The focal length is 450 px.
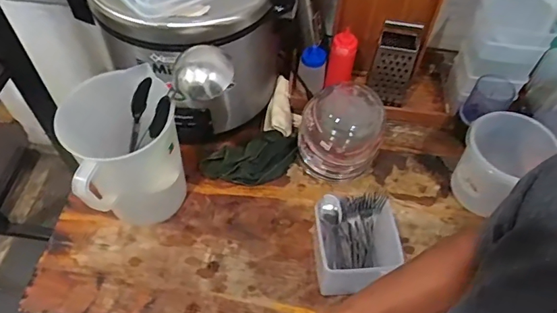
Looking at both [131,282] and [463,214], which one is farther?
[463,214]

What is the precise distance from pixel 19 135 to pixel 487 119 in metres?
1.905

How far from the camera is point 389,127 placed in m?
1.094

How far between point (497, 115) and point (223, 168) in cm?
58.0

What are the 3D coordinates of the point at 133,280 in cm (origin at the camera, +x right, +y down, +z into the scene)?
(-27.6, 23.8, 86.9)

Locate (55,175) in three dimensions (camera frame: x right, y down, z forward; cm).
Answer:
(-90.7, 7.5, 184.9)

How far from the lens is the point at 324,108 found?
0.959 m

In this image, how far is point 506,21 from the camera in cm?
94.3

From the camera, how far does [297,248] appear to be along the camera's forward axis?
920 millimetres

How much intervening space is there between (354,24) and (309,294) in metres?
0.712

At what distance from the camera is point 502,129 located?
0.905m

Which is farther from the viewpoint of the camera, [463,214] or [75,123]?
[463,214]

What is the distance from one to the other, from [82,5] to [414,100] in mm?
805

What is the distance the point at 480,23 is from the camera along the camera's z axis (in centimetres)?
96.0

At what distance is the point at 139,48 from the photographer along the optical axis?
817 millimetres

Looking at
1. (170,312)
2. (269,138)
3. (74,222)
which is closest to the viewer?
(170,312)

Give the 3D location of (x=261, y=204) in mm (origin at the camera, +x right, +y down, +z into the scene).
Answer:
(-37, 103, 989)

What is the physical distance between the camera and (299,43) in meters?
1.157

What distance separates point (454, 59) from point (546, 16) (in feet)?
0.917

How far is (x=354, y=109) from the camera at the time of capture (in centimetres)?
95.8

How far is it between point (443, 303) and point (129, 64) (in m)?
0.679

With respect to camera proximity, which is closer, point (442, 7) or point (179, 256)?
point (179, 256)

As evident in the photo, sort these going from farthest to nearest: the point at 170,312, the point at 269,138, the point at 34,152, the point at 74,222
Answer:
1. the point at 34,152
2. the point at 269,138
3. the point at 74,222
4. the point at 170,312
